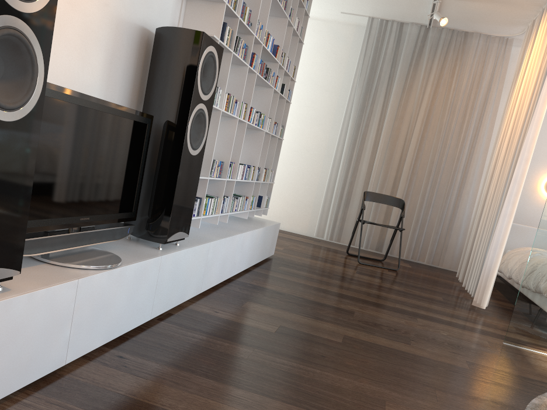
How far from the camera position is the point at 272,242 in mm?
4652

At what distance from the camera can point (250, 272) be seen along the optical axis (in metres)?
3.92

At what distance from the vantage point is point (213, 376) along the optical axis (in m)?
1.92

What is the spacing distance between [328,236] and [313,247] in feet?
2.07

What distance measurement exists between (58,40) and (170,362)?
1261 millimetres

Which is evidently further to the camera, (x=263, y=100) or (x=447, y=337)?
(x=263, y=100)

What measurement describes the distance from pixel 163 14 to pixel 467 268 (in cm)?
384

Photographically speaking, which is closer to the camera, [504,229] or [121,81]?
[121,81]

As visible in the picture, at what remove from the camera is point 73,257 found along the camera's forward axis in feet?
6.21

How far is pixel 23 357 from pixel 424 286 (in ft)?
13.6

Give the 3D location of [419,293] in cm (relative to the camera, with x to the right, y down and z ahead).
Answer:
(129, 78, 454)

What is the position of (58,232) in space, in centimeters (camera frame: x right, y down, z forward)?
(-77, 10, 184)

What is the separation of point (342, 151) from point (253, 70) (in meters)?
3.26

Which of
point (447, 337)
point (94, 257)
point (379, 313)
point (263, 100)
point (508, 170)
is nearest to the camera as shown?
point (94, 257)

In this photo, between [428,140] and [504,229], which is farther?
[428,140]

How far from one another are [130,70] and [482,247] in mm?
3646

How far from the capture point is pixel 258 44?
353 cm

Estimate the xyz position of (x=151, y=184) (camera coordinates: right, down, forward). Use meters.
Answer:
(-0.57, -0.09, 2.41)

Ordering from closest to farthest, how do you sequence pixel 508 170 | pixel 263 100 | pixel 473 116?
pixel 263 100
pixel 508 170
pixel 473 116

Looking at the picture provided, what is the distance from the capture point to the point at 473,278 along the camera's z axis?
189 inches

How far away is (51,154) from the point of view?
1689 millimetres

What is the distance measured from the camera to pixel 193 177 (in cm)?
257

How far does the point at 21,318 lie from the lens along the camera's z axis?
4.72 ft
